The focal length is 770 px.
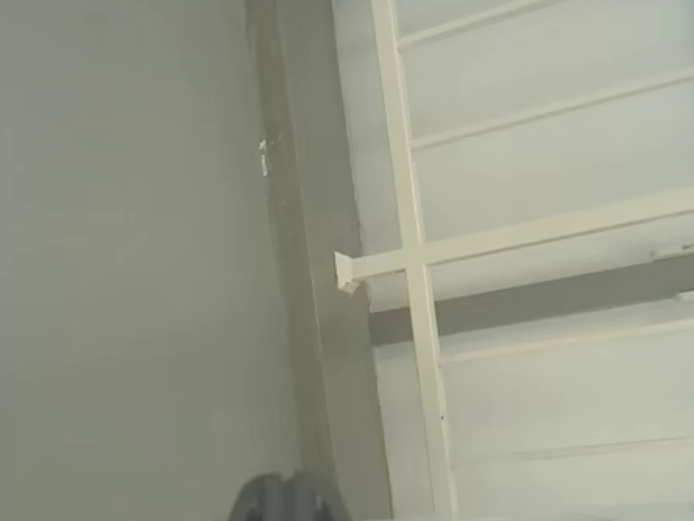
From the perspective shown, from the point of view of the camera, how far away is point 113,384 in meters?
0.837

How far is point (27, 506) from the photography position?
0.697m

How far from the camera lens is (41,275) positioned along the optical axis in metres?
0.785

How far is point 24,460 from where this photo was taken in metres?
0.710

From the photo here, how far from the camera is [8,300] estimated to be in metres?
0.741

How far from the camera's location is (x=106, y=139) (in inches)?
36.00

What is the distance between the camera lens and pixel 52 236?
80.9 cm
